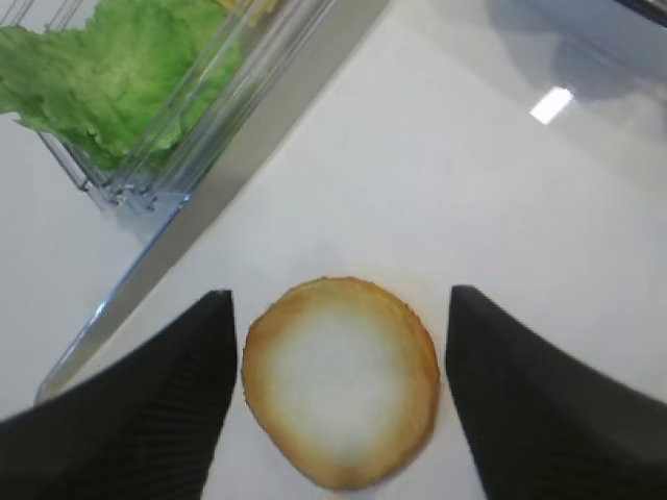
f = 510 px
Question: Give the depth of the lettuce at (114, 74) relative to the camera. In cm, please. No need to be exact.
Answer: 26 centimeters

Question: distance camera the bun at (340, 380)
In cm, please. No need to be exact.
Answer: 24 centimeters

Question: I want to know how far the spot at (361, 169) is from the camera. In cm, please. No need to be exact.
Answer: 27 centimeters

Question: If you measured straight from the spot at (434, 69) to the lettuce at (114, 74) with a ruler, what would you get? In cm, please. No need to be exact.
Answer: 16 centimeters

Question: How far back from the lens is the spot at (294, 286)? In cm, please. No need to be exact.
Answer: 26 centimeters

Question: From the camera's point of view, is the spot at (93, 402) more than 4 centimeters away? Return a boolean.
Answer: True

Question: Depth reading at the spot at (307, 206)? In cm, please. No need to be exact.
Answer: 28 centimeters

Question: How far are the spot at (294, 286) and the bun at (340, 380) from each other? In cm, please. No need to be exact.
Answer: 5 centimeters

